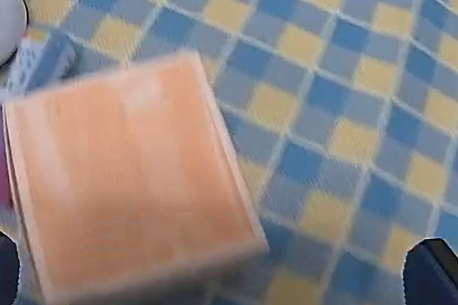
In reality, the orange box at x=130, y=202 is 5.0 cm wide.
